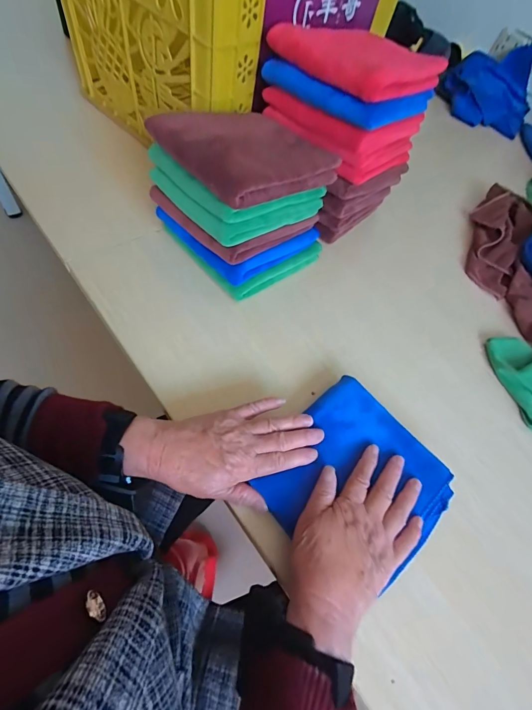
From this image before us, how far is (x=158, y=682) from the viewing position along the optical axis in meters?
0.180

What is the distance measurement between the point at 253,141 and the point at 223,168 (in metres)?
0.089

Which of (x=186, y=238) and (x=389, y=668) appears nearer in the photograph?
(x=389, y=668)

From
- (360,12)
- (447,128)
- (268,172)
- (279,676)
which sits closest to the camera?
(279,676)

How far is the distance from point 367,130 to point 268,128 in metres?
0.128

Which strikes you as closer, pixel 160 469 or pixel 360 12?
pixel 160 469

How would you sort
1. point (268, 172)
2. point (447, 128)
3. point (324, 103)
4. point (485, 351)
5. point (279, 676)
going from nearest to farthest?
point (279, 676)
point (268, 172)
point (324, 103)
point (485, 351)
point (447, 128)

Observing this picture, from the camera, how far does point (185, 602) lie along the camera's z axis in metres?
0.413

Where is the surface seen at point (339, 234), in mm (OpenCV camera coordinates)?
(122, -201, 580)

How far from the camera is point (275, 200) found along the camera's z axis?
0.410m

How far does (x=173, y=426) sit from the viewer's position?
1.139 feet

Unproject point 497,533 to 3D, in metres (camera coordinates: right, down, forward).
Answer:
(0.264, 0.203, 0.397)

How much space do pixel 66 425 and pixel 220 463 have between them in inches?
5.59

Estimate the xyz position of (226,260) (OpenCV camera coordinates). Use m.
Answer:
(-0.048, -0.116, 0.429)

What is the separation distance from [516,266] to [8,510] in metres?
0.748

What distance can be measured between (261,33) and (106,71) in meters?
0.373

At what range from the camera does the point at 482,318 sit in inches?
21.42

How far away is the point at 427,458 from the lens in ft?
1.247

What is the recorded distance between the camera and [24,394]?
316 millimetres

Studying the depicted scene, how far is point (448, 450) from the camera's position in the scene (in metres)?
0.445

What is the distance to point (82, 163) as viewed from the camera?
948mm

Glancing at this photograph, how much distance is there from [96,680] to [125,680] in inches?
0.57

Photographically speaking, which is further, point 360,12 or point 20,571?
point 360,12
